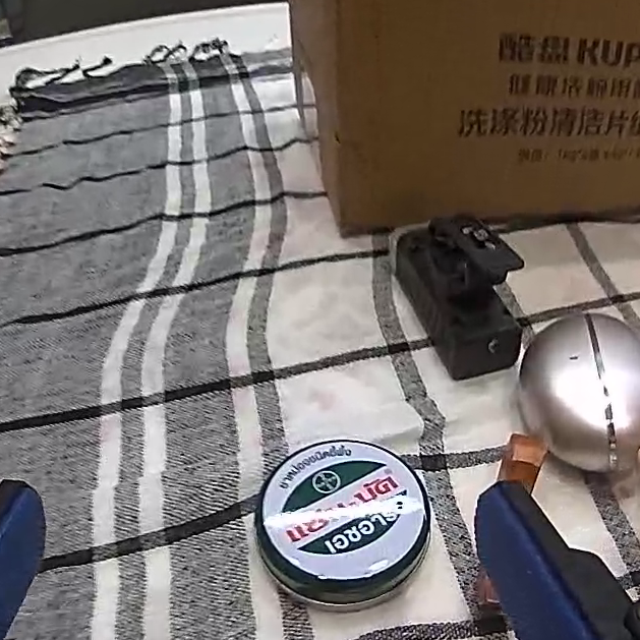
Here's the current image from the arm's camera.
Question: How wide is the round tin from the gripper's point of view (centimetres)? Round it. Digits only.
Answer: 5

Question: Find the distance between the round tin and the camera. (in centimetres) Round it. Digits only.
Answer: 16

